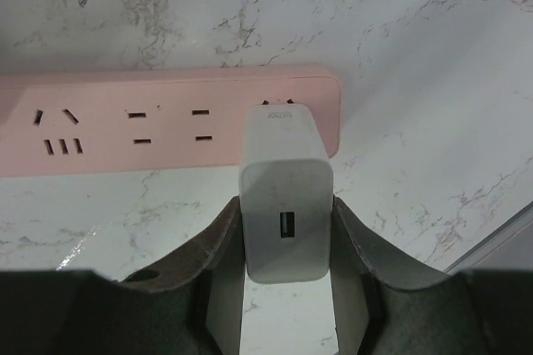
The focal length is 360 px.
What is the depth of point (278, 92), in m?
0.162
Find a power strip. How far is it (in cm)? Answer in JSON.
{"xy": [117, 121], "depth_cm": 16.0}
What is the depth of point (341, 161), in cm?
21.2
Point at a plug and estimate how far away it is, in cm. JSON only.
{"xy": [285, 172], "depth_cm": 11.8}
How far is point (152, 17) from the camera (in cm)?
16.8
